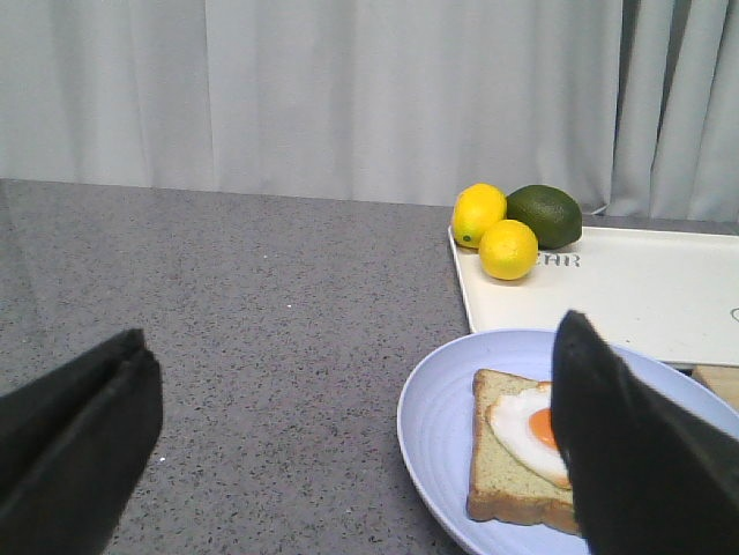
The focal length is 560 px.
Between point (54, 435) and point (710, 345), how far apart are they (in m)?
0.549

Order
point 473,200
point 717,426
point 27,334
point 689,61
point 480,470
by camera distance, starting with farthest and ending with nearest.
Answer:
point 689,61, point 473,200, point 27,334, point 717,426, point 480,470

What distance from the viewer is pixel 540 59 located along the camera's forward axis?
0.687 meters

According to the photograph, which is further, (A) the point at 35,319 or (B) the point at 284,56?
(B) the point at 284,56

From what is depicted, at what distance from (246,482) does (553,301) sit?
344 millimetres

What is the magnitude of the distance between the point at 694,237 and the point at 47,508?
0.758 meters

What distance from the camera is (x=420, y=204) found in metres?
0.775

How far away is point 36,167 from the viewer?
0.756 meters

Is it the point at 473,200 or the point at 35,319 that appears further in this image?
the point at 473,200

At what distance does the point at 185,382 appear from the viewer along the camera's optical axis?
418 millimetres

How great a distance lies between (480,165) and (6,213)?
583mm

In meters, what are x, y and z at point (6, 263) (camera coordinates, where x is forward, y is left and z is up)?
(0.563, 0.359, -0.011)

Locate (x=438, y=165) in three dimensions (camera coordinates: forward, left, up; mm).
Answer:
(751, -90, 114)

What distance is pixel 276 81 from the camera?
69.6 cm

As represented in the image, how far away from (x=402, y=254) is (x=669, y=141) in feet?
1.270

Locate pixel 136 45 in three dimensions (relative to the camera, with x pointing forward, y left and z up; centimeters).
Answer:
(67.9, 27.8, 24.5)

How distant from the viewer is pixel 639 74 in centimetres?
68.4

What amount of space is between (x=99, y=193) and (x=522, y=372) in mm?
585

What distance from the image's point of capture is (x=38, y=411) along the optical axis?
0.225 ft

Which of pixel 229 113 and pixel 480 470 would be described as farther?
pixel 229 113

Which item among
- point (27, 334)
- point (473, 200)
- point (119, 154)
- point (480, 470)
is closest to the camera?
point (480, 470)

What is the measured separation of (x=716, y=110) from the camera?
0.713 meters

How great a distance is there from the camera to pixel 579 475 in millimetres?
92
